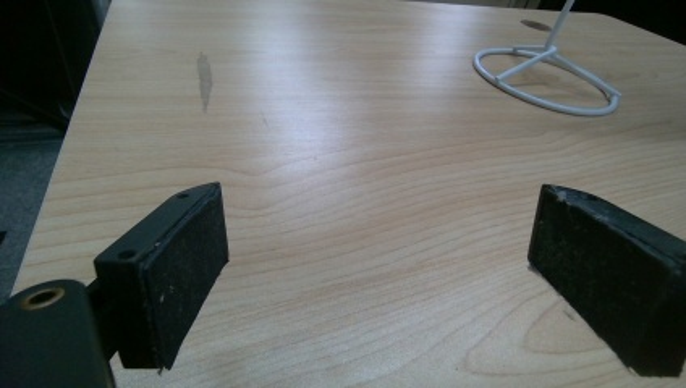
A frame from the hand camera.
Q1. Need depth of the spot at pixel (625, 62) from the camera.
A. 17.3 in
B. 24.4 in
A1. A

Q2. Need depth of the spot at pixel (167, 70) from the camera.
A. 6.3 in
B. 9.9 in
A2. B

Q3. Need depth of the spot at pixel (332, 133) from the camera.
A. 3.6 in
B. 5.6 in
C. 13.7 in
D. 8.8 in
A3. D

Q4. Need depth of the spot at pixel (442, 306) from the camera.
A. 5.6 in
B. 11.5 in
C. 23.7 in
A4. A

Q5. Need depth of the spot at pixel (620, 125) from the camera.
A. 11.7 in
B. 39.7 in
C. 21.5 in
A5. A

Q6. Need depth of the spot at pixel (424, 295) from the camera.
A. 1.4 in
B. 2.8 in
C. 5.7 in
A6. C

